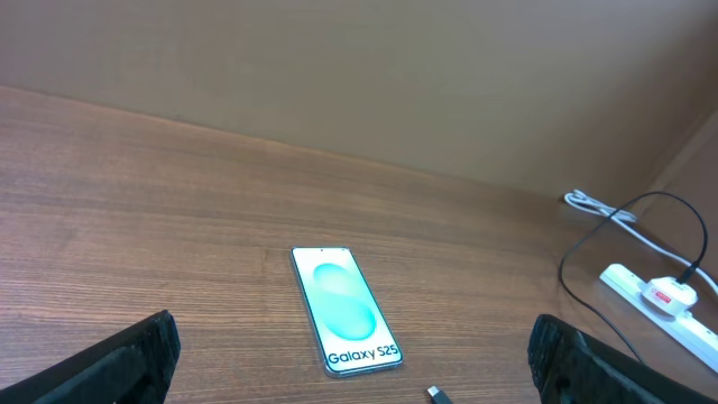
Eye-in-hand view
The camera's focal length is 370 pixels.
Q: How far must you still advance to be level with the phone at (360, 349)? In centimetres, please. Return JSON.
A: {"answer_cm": 14.6}
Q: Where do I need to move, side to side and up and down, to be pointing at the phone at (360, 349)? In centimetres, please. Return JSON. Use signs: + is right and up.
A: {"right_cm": 0.2, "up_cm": -17.0}
